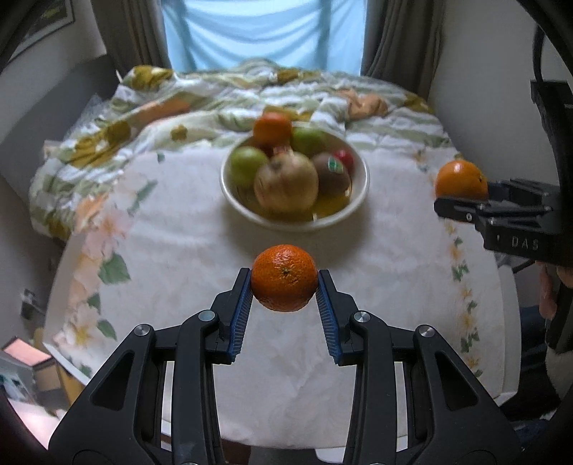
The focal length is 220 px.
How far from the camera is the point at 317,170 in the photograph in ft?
0.860

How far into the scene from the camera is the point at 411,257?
0.797 feet

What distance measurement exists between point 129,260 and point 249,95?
76.8 cm

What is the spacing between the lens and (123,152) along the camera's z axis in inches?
27.12

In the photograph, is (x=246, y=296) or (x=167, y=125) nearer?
(x=246, y=296)

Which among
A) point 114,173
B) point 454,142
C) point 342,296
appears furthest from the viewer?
point 454,142

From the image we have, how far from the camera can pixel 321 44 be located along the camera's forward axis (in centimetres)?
107.7

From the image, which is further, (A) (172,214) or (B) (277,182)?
(A) (172,214)

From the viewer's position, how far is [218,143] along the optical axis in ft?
2.161

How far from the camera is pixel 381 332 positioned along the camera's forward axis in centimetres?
6.7

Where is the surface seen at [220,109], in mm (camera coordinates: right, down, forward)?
(-255, -427, 763)

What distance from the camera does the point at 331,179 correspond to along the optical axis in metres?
0.260

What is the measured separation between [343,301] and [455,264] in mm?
253

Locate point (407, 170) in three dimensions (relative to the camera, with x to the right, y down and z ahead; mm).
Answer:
(208, -82, 330)

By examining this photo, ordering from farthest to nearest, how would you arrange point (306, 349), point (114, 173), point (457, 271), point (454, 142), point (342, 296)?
point (454, 142), point (114, 173), point (457, 271), point (306, 349), point (342, 296)

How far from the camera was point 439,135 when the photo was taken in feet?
2.221

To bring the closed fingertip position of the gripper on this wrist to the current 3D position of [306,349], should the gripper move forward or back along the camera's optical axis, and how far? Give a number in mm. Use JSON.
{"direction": "forward", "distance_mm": 60}

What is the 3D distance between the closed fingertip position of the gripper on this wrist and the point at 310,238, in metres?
0.135

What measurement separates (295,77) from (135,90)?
81.4 centimetres

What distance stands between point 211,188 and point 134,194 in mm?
147

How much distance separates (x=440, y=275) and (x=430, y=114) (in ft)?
3.065

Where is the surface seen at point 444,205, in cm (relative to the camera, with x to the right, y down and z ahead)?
(13.1, -1.1, 14.8)

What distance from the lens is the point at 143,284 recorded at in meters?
0.225

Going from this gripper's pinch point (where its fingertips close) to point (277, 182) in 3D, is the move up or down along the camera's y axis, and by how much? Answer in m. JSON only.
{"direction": "up", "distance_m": 0.071}

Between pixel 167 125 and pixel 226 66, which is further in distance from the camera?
pixel 226 66

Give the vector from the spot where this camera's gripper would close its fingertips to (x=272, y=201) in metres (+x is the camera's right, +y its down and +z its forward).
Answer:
(-0.014, -0.053, 0.098)

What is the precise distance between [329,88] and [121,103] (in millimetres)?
997
